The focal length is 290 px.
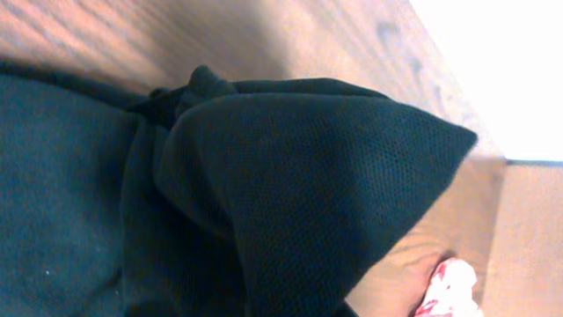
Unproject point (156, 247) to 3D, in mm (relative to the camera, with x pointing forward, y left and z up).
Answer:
(105, 45, -34)

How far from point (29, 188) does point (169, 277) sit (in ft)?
0.333

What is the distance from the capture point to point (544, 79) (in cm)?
44.7

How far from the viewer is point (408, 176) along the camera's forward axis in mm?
65

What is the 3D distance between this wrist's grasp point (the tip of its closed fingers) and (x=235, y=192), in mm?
35

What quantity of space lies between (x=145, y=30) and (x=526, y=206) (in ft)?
2.624

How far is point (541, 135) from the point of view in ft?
1.867

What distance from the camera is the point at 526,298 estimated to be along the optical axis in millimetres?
575

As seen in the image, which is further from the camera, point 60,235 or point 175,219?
point 60,235

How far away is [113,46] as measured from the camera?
0.607ft

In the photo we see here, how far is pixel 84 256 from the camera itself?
15.5 cm

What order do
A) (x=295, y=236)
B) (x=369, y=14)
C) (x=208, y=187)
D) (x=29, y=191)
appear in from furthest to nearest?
(x=369, y=14) > (x=29, y=191) > (x=208, y=187) > (x=295, y=236)

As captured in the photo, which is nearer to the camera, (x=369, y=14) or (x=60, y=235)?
(x=60, y=235)

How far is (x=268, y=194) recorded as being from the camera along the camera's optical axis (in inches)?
2.70

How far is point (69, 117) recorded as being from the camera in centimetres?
15.2

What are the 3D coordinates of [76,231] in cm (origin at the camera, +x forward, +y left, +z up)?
(15.3, 10.9, -4.0)

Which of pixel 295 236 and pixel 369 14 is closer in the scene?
pixel 295 236

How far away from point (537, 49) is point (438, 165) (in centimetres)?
50.0

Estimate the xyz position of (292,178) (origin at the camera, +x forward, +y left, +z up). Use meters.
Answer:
(0.068, -0.003, -0.005)

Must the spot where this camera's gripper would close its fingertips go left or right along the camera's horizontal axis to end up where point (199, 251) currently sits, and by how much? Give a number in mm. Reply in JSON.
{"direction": "left", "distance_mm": 29}

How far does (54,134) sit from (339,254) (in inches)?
6.29

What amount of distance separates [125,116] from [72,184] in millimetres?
46

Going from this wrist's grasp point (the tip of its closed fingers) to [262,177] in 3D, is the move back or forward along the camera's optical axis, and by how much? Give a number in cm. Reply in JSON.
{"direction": "back", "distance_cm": 2.4}

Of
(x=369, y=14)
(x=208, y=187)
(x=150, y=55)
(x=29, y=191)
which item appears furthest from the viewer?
(x=369, y=14)

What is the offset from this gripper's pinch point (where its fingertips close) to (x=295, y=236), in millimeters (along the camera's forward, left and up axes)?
(-32, -4, 17)

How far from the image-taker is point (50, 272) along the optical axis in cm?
15.0

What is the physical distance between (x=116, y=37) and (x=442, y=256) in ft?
1.812
